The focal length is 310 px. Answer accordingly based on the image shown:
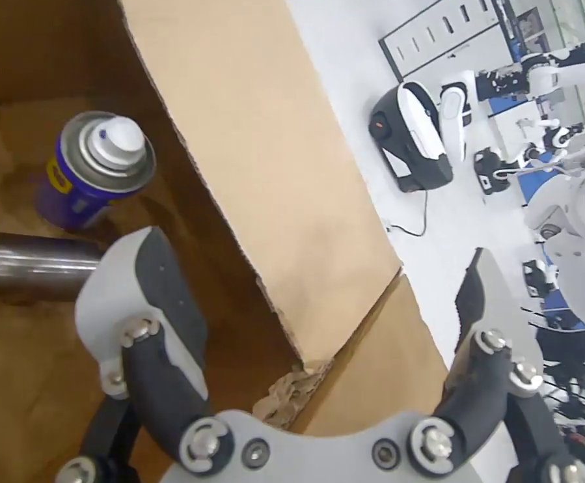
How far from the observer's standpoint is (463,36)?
2.099 metres

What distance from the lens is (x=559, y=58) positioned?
139.0 centimetres

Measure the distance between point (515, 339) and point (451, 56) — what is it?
282.4 centimetres

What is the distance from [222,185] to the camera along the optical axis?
142mm

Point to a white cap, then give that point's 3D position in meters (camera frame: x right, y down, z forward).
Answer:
[118,140], at (-0.094, -0.054, 0.172)

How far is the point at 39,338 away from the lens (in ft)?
0.660

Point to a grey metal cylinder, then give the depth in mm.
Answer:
(40, 275), 188 mm

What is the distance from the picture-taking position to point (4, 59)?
167 mm

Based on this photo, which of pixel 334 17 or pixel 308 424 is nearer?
pixel 308 424

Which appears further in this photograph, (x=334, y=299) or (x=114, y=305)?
(x=334, y=299)

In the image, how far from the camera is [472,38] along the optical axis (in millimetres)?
2078

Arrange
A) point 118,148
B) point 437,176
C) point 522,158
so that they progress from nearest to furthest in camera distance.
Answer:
point 118,148 < point 437,176 < point 522,158

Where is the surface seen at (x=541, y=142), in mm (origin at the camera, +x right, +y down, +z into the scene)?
(3406, -1364, 3847)

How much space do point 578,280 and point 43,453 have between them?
18.87 inches

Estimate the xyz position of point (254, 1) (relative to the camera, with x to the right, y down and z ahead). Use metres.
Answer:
(-0.022, -0.138, 0.173)

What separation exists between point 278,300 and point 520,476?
0.353ft

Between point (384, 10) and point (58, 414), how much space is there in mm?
3514

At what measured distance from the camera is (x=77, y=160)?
0.171 m

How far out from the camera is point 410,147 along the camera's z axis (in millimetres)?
1835
